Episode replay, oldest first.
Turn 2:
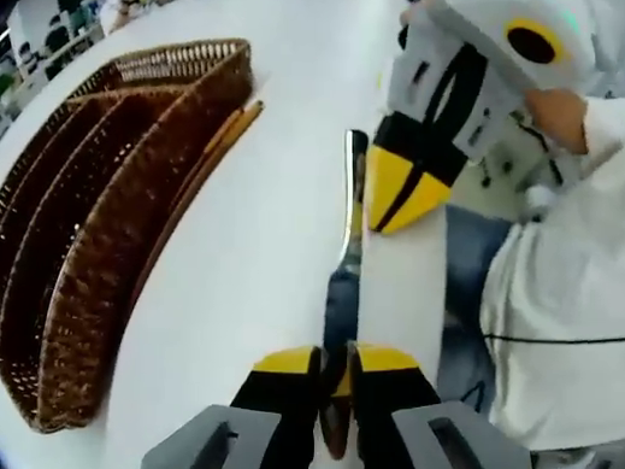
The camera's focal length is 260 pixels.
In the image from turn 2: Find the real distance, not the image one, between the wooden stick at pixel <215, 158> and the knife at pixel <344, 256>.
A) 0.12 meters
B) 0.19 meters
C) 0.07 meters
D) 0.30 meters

A

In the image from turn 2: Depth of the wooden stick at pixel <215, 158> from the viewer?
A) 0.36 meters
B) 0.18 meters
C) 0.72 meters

B

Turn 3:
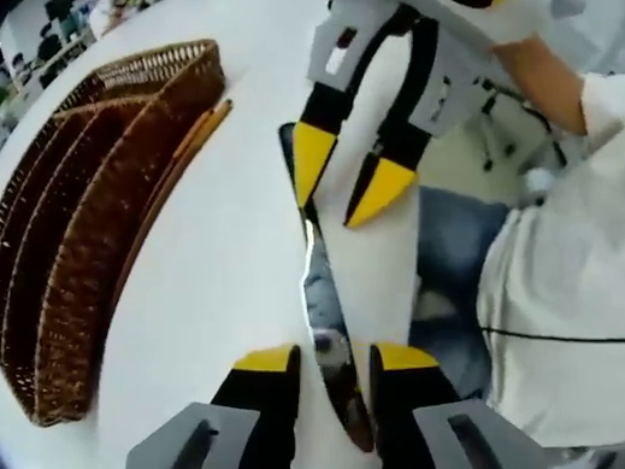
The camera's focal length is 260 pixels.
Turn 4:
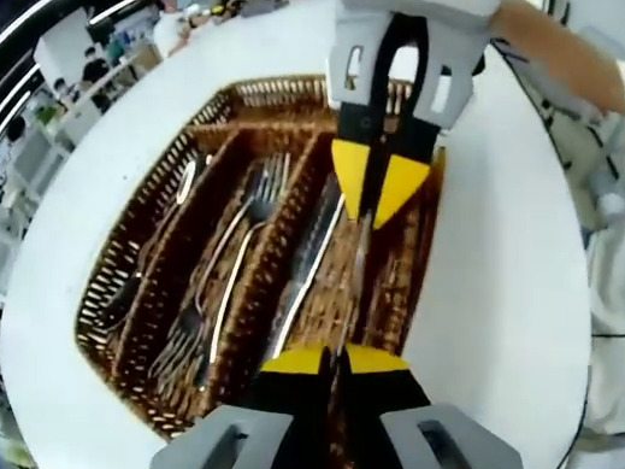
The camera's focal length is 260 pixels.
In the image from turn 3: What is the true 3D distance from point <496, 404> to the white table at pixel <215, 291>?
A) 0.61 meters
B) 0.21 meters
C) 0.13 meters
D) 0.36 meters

D

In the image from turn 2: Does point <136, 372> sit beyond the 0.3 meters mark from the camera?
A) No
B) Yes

A

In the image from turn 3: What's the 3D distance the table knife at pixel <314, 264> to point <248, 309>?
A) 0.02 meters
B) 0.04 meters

B

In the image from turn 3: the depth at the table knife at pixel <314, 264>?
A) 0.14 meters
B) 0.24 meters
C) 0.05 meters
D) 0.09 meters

A

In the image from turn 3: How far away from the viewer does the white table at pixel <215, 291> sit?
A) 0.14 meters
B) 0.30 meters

A

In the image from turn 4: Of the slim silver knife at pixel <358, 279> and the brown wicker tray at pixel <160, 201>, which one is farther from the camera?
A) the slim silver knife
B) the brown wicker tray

B

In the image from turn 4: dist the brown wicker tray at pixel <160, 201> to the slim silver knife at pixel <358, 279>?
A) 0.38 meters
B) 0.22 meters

B

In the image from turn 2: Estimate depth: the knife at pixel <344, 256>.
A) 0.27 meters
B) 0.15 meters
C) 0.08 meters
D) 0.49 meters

B

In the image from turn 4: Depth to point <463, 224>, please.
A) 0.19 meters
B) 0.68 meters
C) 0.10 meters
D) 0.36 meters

A

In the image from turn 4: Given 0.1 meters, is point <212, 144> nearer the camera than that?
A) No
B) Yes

A

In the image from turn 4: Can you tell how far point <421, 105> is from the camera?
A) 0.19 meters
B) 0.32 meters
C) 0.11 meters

C

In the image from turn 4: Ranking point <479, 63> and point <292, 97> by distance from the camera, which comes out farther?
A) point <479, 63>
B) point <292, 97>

B

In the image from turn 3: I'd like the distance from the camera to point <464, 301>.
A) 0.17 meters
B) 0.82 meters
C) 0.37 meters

C

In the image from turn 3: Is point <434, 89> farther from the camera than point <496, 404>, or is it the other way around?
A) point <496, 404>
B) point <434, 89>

A

